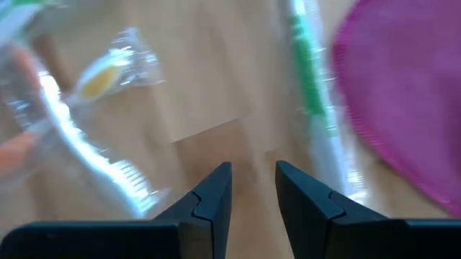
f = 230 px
**Question:** What tool-frame translation puts the tip on the white brush at pixel x=79, y=150? Give it in m.
**Answer:** The move is 0.09 m left, 0.01 m up and 0.00 m forward.

**Question:** camera view, up or down, to get the fingers pointed at the green-handled brush at pixel x=310, y=108
**Answer:** Move the hand up.

**Question:** The green-handled brush at pixel x=310, y=108: left or right of the hand?
**Answer:** Right for the green-handled brush at pixel x=310, y=108.

**Question:** Robot, how far forward along the approach axis is the green-handled brush at pixel x=310, y=108 from your fingertips? Give it in m.
**Answer:** Around 0.02 m to go.

